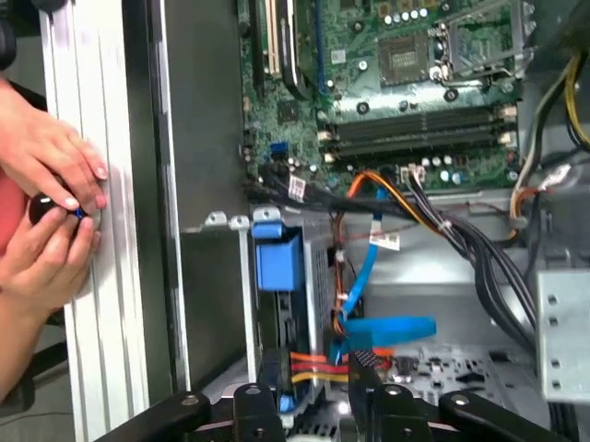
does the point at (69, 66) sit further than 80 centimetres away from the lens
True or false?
False.

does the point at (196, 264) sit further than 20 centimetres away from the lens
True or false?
True.

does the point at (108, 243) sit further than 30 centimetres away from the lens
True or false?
True.

